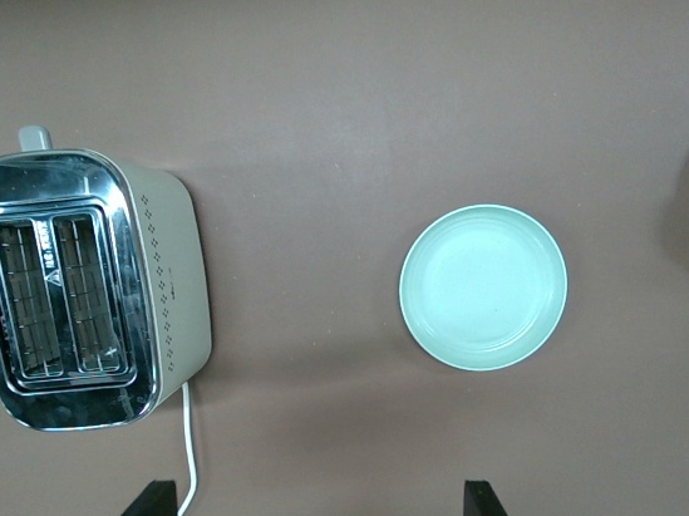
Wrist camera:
To bring the tool in line with the toaster, nudge it left.
Relative to where the jaws point in the wrist view, the toaster is 0.078 metres up.
Depth-wise, along the approach, the toaster lies in front of the fingers by 0.292 metres.
